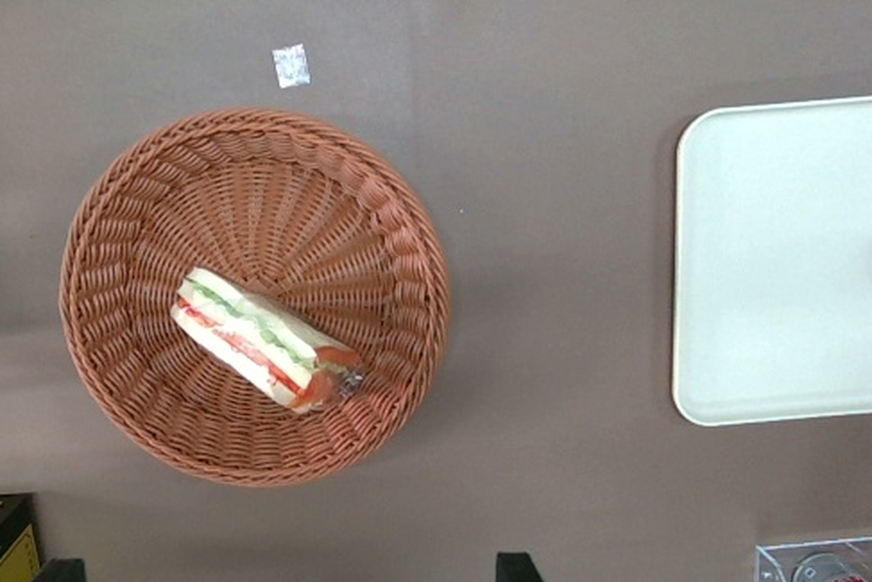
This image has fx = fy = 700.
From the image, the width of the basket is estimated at 11.6 in.
